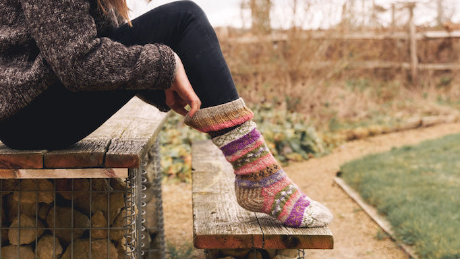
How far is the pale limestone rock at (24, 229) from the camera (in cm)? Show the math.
Edges: (8, 229), (44, 229)
Physical size ≈ 12.1 cm
Size in pixels = 44 − 8 = 36 px
Focal length ≈ 630 px
Distance = focal length × physical size / size in pixels = 630 × 12.1 / 36 = 211.8 cm
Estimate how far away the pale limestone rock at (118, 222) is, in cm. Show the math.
Edges: (120, 209), (120, 240)
Physical size ≈ 10.2 cm
Size in pixels = 240 − 209 = 31 px
Distance = focal length × physical size / size in pixels = 630 × 10.2 / 31 = 207.3 cm
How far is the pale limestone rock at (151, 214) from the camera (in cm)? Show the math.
Edges: (153, 195), (153, 232)
Physical size ≈ 21.1 cm
Size in pixels = 232 − 195 = 37 px
Distance = focal length × physical size / size in pixels = 630 × 21.1 / 37 = 359.3 cm
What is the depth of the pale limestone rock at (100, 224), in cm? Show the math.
Edges: (99, 210), (100, 238)
Physical size ≈ 9.4 cm
Size in pixels = √((100 − 99)² + (238 − 210)²) = 28 px
Distance = focal length × physical size / size in pixels = 630 × 9.4 / 28 = 211.5 cm
